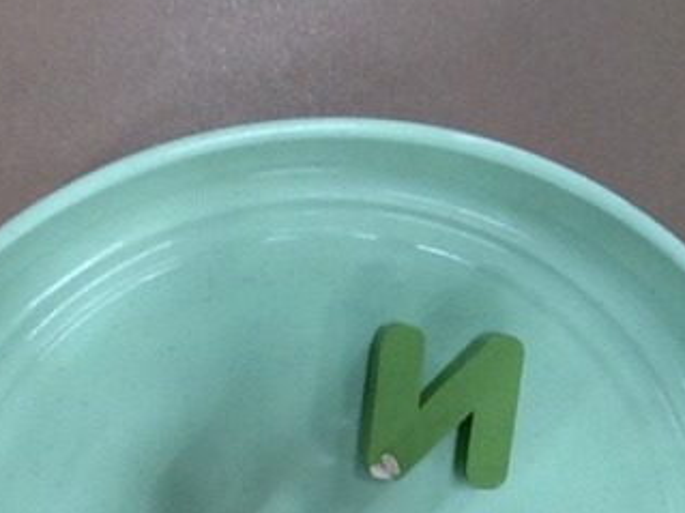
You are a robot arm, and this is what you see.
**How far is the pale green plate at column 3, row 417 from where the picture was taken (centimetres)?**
approx. 16.0cm

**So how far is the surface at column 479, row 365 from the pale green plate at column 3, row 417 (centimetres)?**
approx. 9.7cm

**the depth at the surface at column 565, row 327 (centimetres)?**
approx. 17.3cm

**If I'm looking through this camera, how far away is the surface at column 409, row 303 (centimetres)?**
approx. 17.1cm

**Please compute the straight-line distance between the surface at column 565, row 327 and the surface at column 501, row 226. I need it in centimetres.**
approx. 2.7cm

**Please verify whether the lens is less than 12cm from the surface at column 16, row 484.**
no

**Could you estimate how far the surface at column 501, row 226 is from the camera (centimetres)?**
approx. 16.4cm

